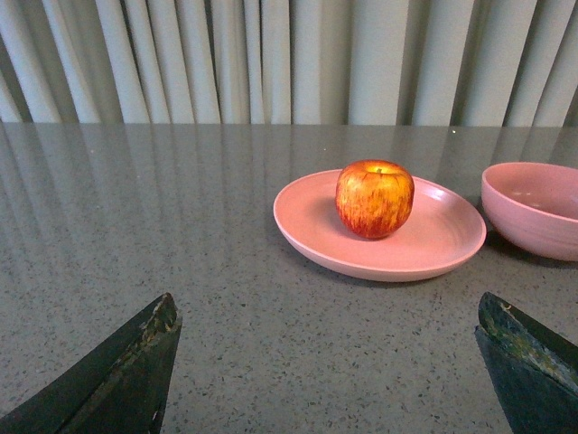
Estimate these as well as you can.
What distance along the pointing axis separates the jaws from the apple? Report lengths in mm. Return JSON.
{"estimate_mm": 195}
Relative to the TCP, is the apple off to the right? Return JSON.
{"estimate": true}
